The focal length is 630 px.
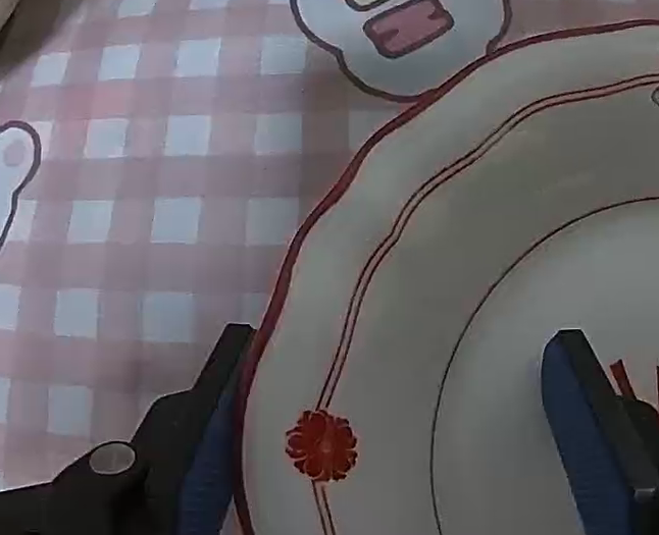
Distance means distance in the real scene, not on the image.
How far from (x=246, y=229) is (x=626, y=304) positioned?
0.089m

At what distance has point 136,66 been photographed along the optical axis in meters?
0.168

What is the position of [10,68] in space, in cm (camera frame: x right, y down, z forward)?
(-10.3, -5.9, 17.3)

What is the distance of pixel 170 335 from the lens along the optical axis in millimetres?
143

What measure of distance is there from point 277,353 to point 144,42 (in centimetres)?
11.3

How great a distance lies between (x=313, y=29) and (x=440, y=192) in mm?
78

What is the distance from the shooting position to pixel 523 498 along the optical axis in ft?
0.386

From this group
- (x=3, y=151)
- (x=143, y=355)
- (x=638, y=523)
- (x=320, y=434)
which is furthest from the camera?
(x=3, y=151)

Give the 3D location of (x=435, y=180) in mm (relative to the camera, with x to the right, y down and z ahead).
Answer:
(19, -16, 113)

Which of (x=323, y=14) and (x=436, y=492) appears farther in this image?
(x=323, y=14)

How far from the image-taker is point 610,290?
0.125 meters

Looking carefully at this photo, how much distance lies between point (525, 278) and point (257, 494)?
6.9 cm

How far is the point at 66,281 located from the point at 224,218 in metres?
0.045

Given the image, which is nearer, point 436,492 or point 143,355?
point 436,492

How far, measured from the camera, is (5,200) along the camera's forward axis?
6.26 inches

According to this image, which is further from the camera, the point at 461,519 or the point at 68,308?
the point at 68,308

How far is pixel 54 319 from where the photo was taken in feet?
0.483

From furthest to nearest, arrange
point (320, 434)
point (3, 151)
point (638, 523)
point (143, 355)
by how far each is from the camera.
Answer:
point (3, 151)
point (143, 355)
point (320, 434)
point (638, 523)

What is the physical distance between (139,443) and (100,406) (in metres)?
0.058

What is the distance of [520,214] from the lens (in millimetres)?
122

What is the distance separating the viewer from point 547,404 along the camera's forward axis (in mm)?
118

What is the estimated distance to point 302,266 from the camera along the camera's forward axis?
0.356 ft

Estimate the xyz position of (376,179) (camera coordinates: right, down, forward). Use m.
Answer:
(0.008, -0.016, 0.112)
